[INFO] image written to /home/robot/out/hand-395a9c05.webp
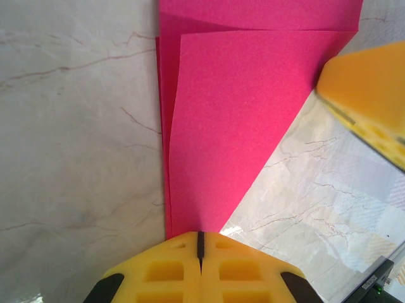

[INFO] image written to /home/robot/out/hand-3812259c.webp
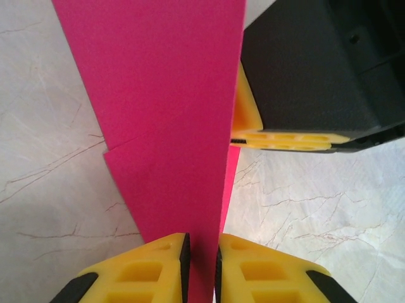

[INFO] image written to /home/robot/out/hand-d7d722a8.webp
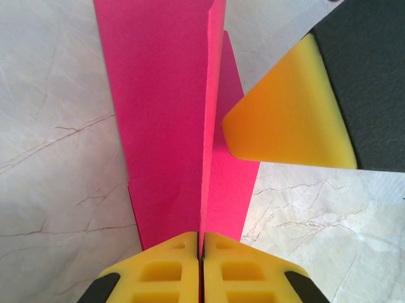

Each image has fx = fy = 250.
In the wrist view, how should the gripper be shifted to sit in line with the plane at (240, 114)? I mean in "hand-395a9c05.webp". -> 13 mm right, then 47 mm up
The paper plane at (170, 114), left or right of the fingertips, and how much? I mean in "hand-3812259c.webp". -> 11 mm left
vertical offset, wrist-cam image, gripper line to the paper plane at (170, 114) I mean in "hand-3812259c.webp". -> 44 mm up
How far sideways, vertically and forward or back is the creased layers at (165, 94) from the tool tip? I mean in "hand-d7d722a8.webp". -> 18 mm left, then 43 mm up, then 59 mm forward
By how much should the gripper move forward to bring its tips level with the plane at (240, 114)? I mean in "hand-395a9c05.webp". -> 13 mm
